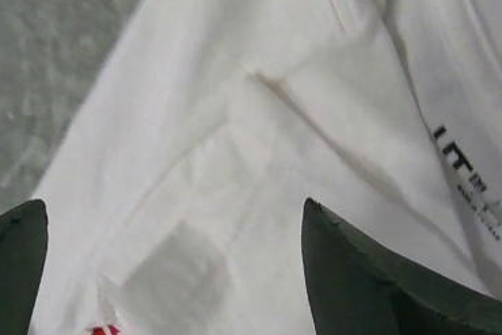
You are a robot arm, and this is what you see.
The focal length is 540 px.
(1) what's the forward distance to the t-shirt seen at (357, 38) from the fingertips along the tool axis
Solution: 4.9 cm
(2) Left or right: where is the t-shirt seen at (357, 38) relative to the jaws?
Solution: Right
